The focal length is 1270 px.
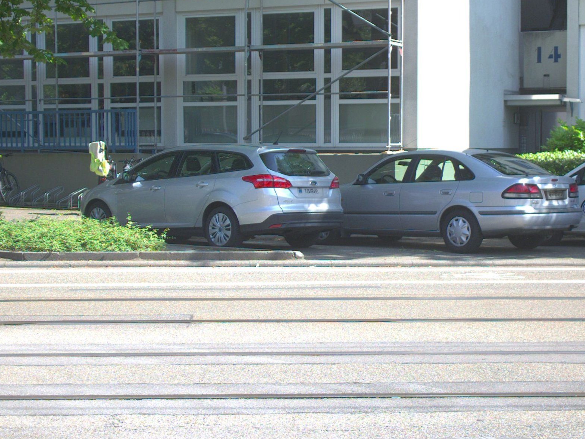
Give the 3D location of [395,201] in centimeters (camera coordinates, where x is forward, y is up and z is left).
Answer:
(1830, 25, -148)

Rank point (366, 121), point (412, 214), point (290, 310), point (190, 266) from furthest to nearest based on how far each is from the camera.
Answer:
point (366, 121), point (412, 214), point (190, 266), point (290, 310)

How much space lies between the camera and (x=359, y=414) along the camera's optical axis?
711cm

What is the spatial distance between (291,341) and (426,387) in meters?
1.92

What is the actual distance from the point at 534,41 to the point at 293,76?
27.8 ft

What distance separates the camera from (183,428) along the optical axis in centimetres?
684

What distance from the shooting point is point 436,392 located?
25.2 ft

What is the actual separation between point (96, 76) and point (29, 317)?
2314 cm

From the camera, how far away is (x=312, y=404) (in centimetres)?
734

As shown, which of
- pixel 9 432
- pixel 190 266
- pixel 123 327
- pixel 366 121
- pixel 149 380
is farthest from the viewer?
pixel 366 121

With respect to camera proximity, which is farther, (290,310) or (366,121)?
(366,121)

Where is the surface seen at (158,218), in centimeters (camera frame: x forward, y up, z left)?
(1837, 1, 194)

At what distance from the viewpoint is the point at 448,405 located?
23.9ft

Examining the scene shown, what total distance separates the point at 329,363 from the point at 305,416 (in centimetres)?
161

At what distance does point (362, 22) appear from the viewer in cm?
3019

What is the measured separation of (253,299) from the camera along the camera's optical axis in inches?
469

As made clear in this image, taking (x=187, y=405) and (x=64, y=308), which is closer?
(x=187, y=405)

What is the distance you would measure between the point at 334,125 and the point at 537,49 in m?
8.41

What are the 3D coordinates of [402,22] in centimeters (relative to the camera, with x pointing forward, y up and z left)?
(3014, 463, -261)

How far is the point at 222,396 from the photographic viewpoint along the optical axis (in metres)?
7.57

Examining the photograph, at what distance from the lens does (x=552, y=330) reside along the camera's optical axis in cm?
1004

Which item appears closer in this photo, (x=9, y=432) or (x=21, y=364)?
(x=9, y=432)

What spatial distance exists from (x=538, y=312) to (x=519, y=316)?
319 millimetres
